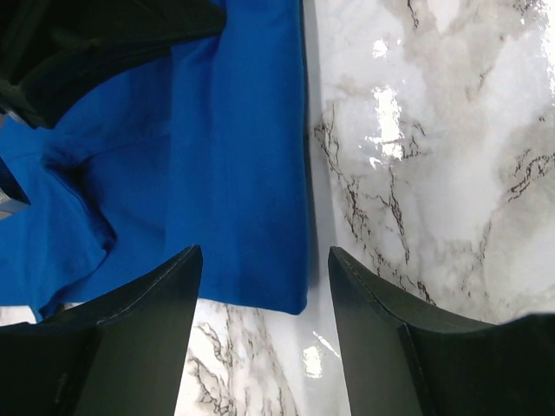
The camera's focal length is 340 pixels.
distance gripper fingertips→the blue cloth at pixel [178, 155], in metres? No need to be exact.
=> 0.10 metres
